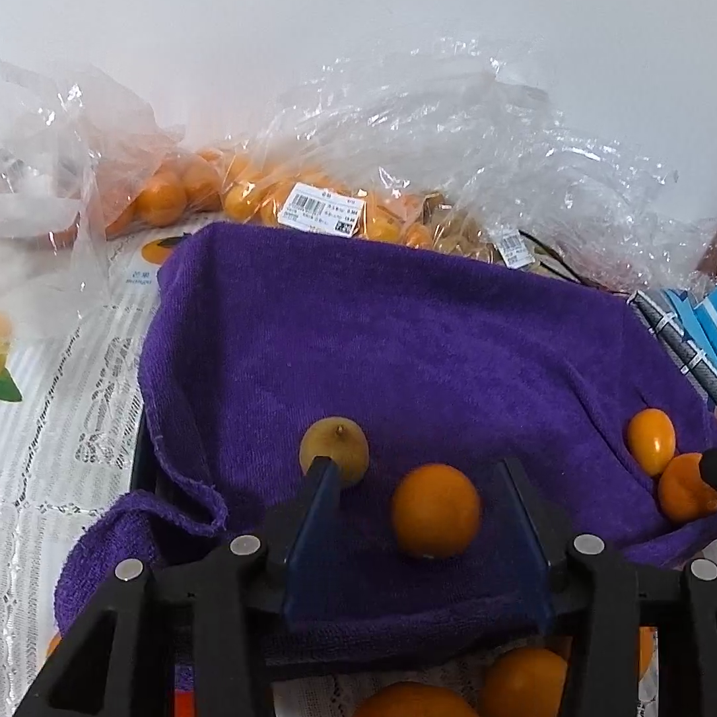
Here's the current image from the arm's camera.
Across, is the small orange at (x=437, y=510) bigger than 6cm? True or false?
false
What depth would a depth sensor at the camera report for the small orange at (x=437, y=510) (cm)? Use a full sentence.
Relative to the camera, the small orange at (x=437, y=510) sits at a depth of 11.9cm.
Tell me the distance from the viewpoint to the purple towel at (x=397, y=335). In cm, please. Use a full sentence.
From the viewpoint of this photo, the purple towel at (x=397, y=335) is 23.2cm away.
